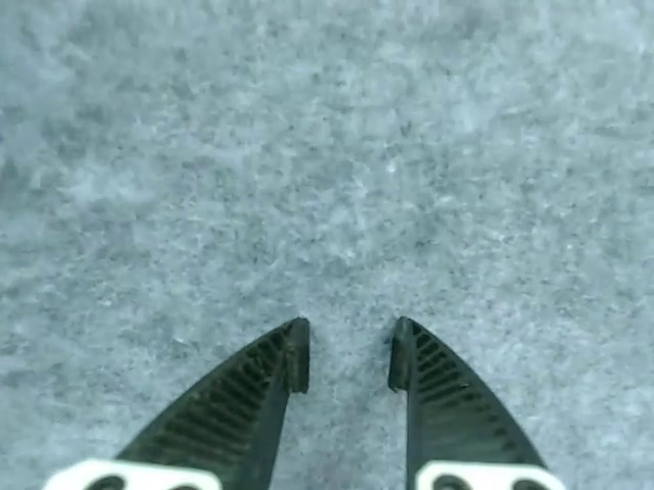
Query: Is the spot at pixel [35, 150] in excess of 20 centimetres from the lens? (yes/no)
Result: No
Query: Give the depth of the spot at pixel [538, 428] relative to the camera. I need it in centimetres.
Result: 13.2 centimetres
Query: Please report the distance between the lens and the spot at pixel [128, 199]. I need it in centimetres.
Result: 11.3 centimetres
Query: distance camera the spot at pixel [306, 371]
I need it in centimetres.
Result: 11.5 centimetres
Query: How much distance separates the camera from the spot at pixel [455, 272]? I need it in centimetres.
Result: 12.3 centimetres
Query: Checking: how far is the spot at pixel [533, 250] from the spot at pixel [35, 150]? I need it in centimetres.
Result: 12.8 centimetres
